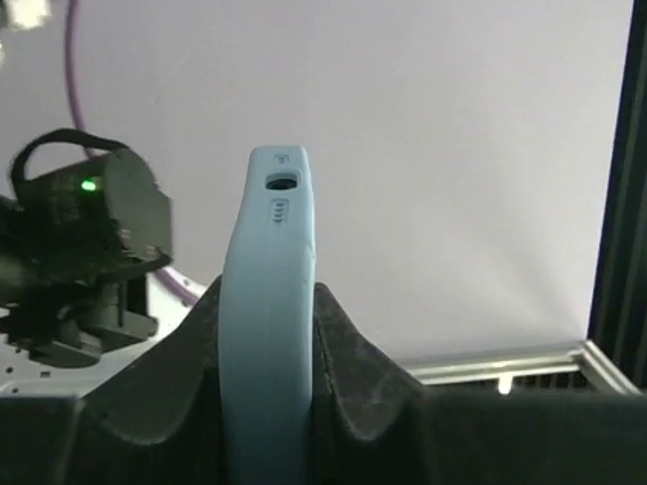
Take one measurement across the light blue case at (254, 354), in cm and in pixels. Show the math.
Physical size: about 1.2 cm
Edge pixels: (218, 354), (310, 355)
Size in the image = sqrt((310 - 218)^2 + (355 - 354)^2) = 92 px
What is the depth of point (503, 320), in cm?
99.3
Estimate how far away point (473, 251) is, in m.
0.94
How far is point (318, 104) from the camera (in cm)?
83.8
